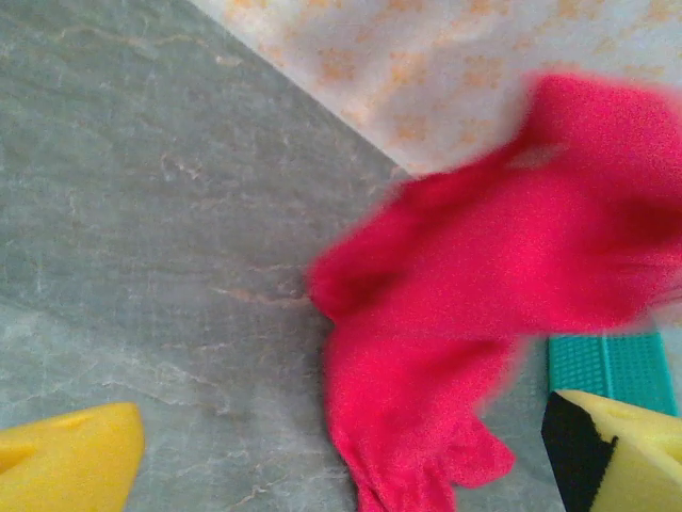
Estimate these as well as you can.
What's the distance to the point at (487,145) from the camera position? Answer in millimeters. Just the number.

625

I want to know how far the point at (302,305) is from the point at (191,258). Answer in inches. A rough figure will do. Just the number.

5

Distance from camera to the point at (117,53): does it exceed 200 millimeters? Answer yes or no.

Yes.

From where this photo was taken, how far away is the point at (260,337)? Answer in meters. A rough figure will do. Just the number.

0.38

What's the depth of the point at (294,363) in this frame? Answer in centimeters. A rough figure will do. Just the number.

40

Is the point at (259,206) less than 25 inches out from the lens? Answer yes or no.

Yes.

